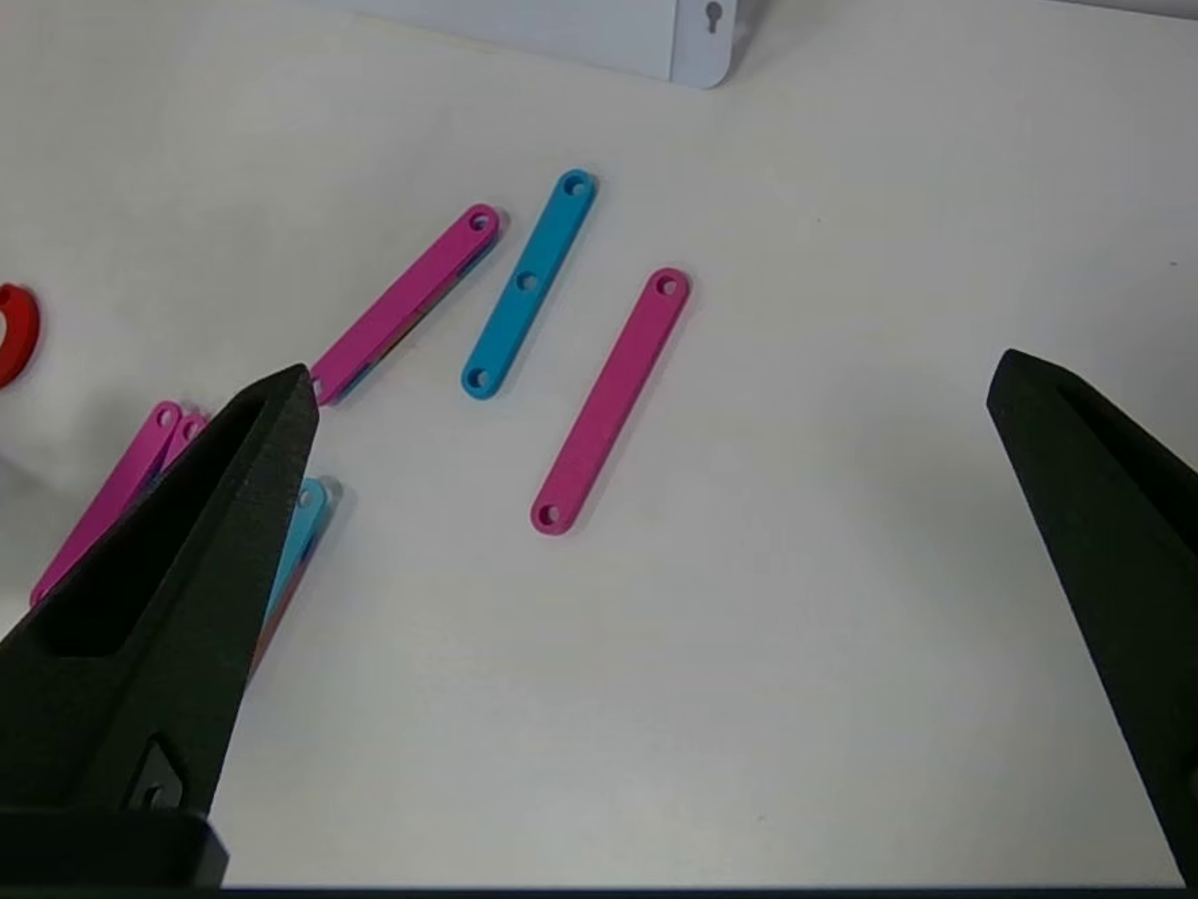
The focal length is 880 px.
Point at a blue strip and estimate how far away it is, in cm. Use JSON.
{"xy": [575, 190], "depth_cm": 41.9}
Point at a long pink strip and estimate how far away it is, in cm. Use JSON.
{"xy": [154, 433], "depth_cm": 45.7}
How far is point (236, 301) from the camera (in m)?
0.476
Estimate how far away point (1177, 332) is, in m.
0.328
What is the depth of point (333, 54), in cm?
49.9
